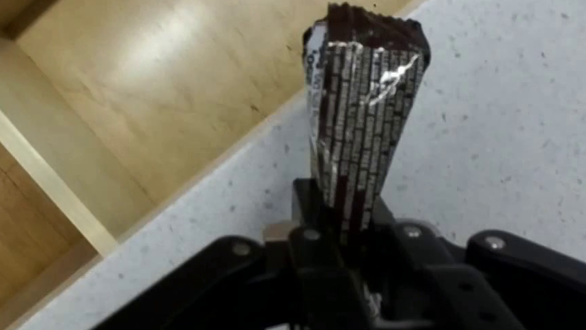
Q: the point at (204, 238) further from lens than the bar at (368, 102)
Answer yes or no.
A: Yes
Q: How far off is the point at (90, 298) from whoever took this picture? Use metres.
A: About 0.213 m.
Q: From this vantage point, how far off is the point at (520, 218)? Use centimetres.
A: 22.5 cm from the camera.
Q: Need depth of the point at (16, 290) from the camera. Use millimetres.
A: Close to 1105 mm.
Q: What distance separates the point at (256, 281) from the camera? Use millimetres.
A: About 119 mm.
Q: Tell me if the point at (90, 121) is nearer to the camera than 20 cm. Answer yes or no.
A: No
